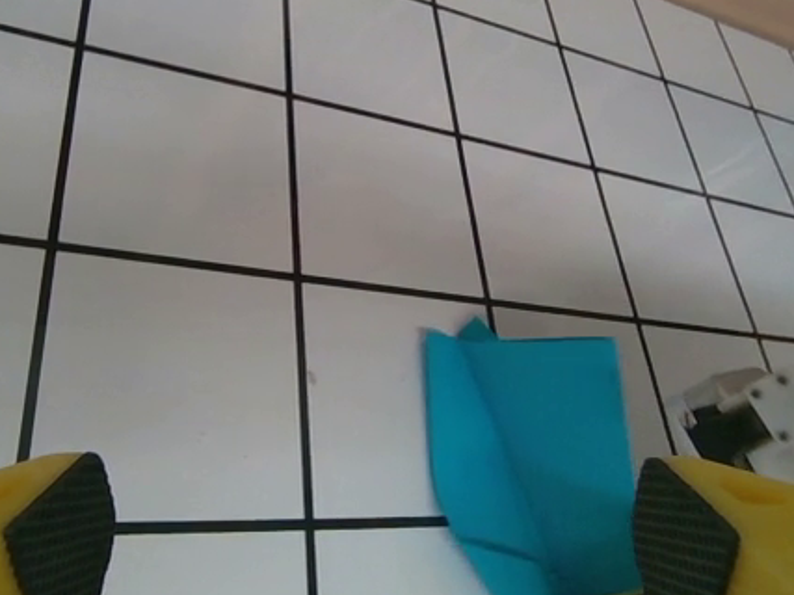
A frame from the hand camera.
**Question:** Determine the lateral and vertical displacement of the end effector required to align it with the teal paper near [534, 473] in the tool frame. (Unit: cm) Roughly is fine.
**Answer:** Right: 7cm, down: 17cm

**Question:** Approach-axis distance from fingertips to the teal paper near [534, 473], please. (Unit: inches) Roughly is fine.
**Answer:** 7in

